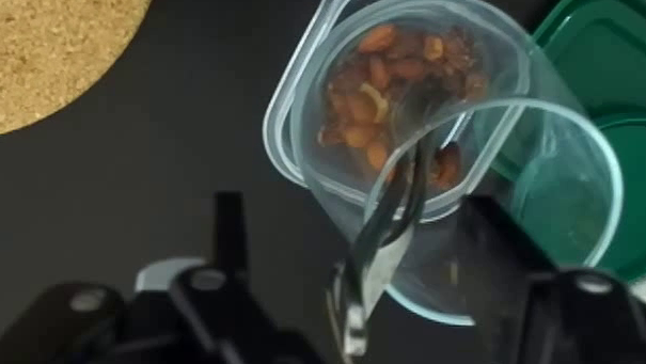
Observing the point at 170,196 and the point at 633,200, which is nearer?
the point at 170,196

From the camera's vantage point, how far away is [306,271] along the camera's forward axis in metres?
0.359

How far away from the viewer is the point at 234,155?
32.9 cm

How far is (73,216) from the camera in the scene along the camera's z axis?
32.5 cm

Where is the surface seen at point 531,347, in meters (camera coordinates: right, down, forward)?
(0.035, 0.028, 0.141)

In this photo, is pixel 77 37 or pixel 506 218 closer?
pixel 506 218

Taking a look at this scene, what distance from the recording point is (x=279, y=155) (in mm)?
329

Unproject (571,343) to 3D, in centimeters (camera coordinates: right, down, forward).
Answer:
(3.2, 2.1, 11.0)

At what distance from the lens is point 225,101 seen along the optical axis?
0.319 m

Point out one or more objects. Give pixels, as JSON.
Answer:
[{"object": "spoon", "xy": [379, 252]}]

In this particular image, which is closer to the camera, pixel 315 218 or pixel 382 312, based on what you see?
pixel 315 218

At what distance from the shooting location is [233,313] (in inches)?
4.52

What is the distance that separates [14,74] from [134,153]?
5.8 centimetres

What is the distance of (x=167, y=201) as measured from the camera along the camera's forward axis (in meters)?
0.331

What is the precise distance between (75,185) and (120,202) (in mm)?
20

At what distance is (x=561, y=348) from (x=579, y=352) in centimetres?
1.2

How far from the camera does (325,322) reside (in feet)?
1.221

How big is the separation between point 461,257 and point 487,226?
0.057 ft
